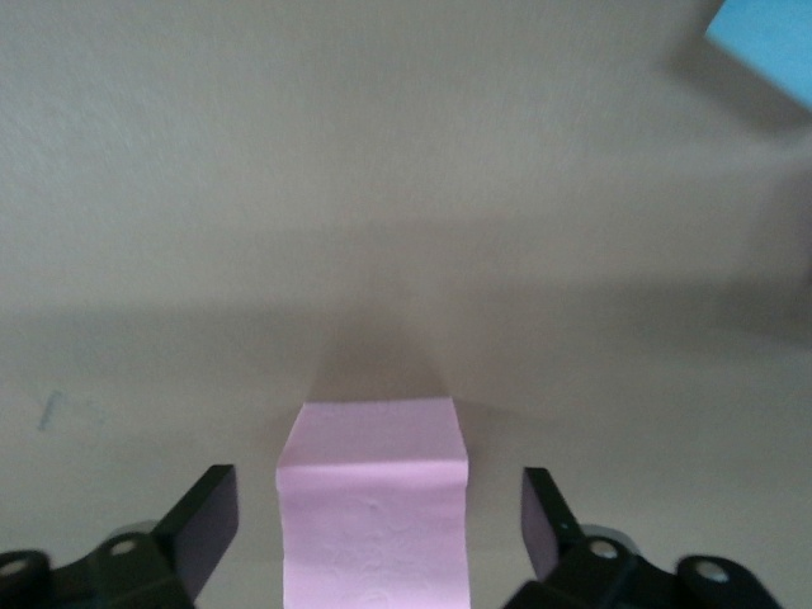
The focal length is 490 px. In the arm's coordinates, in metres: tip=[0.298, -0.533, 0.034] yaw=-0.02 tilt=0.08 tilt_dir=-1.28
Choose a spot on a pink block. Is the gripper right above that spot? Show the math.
Pink block: pixel (371, 472)
Spot straight below the gripper: (379, 495)
Offset right in the picture ≈ -0.001 m
Offset up in the picture ≈ 0.015 m
Picture right, in the arm's axes = (cos(yaw), sin(yaw)) = (cos(-0.02), sin(-0.02)) = (1.000, -0.020)
Picture up, in the arm's axes = (-sin(yaw), cos(yaw)) = (0.020, 1.000)
Move = offset right · picture right + offset up · picture up = -0.001 · (1.000, -0.020) + 0.015 · (0.020, 1.000) = (-0.001, 0.015) m
Target = tip + move = (0.298, -0.533) + (-0.001, 0.015) = (0.297, -0.518) m
Distance to move = √((-0.001)² + 0.015²) = 0.015 m
Lined up (within 0.02 m)? 0.015 < 0.02, so yes
